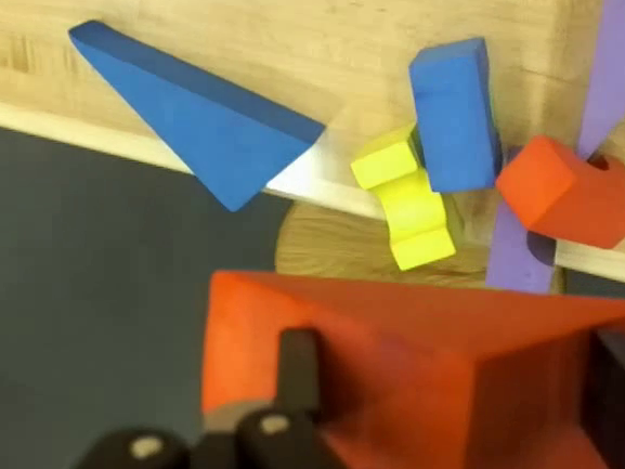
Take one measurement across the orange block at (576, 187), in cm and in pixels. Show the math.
Real size: about 4.2 cm
Opposite edges: (560, 238), (586, 161)
Apparent size = sqrt((586 - 560)^2 + (238 - 161)^2) = 81 px
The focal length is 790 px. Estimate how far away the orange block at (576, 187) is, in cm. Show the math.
Depth = focal length * real size / apparent size = 790 * 4.2 / 81 = 41.0 cm
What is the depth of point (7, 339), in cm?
205.8
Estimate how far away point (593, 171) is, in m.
0.408
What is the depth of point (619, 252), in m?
0.483
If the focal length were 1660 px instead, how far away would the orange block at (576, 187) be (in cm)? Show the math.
Depth = focal length * real size / apparent size = 1660 * 4.2 / 81 = 86.1 cm
